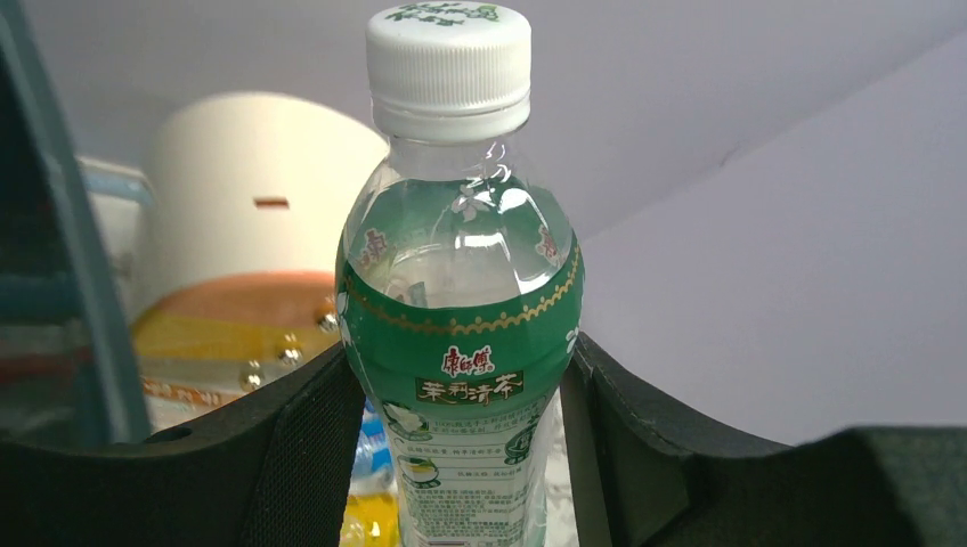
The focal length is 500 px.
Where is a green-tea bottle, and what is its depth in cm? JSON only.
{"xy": [461, 268], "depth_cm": 10.1}
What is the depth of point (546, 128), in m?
0.637
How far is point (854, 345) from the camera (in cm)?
71.0
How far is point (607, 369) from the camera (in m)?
0.107
